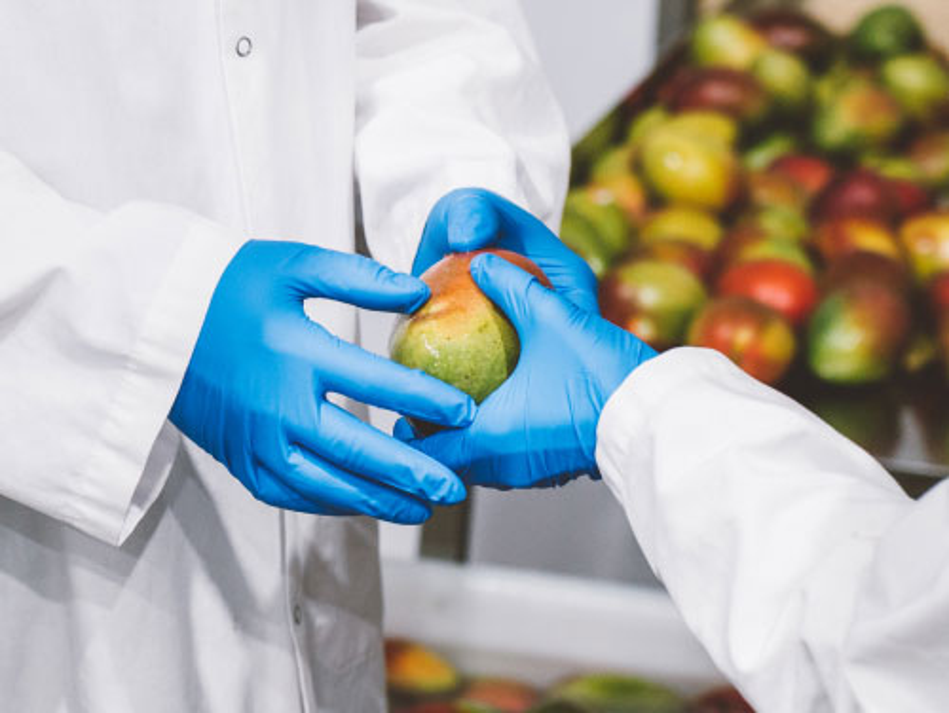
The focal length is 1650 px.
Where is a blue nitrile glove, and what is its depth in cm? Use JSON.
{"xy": [297, 378], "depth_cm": 95.9}
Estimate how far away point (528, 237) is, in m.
1.14
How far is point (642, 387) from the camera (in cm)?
93.1
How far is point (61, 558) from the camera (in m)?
1.03
